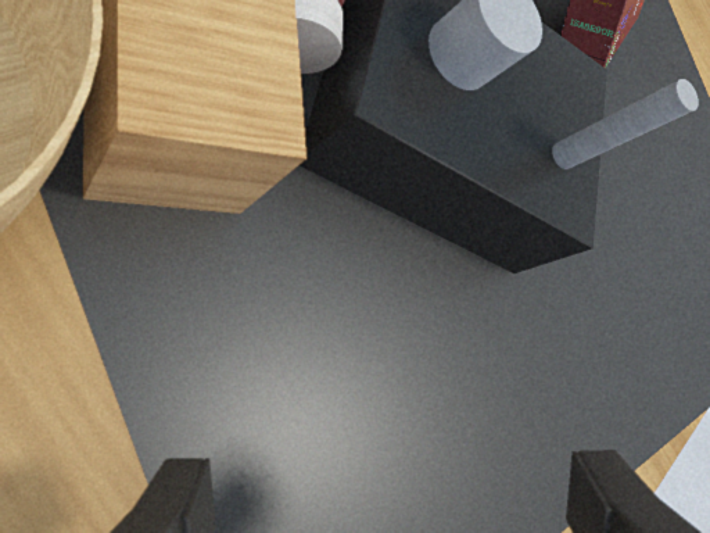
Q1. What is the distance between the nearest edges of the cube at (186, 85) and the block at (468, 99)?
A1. roughly 0.022 m

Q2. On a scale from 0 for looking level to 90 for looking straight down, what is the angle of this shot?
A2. roughly 56 degrees

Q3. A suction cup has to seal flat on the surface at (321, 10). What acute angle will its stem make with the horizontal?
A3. roughly 84 degrees

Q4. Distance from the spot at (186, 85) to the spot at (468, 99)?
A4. roughly 0.103 m

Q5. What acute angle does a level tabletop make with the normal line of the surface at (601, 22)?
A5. roughly 0 degrees

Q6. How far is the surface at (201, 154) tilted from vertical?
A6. roughly 0 degrees

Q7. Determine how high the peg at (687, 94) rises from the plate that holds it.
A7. roughly 0.050 m

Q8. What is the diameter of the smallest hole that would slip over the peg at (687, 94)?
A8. roughly 0.011 m

